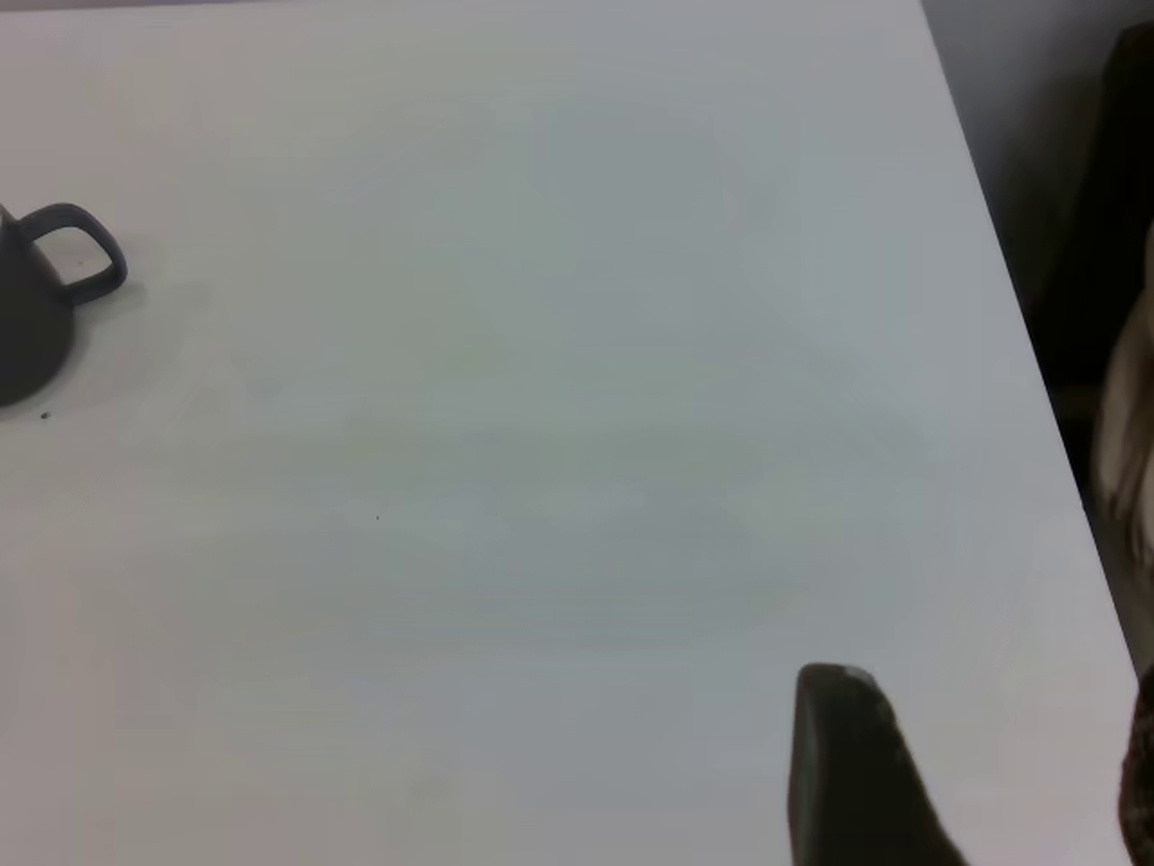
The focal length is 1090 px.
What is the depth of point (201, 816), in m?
0.455
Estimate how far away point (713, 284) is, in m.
0.595
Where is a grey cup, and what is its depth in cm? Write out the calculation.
Location: (35, 318)
Endpoints: (64, 204), (64, 365)
Span in the image = 365 − 204 = 161 px
Physical span ≈ 8.2 cm
Distance = focal length × physical span ÷ span in the image = 1090 × 8.2 ÷ 161 = 55.5 cm
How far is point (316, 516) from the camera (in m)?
0.527
